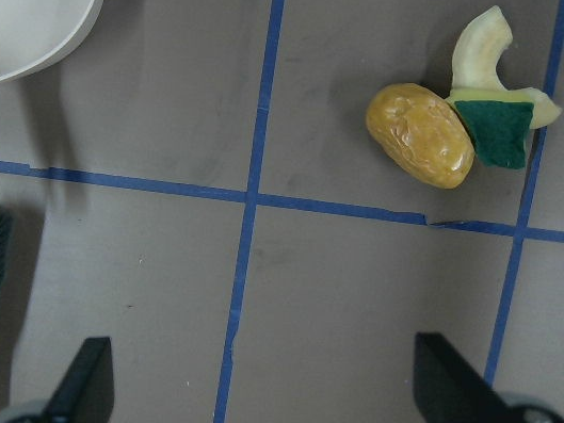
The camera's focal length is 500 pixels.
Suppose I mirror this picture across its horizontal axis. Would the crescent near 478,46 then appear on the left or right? right
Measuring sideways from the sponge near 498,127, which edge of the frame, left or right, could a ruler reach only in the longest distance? left
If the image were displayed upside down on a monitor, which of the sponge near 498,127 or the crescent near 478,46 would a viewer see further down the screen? the crescent
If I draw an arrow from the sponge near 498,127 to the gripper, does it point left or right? left
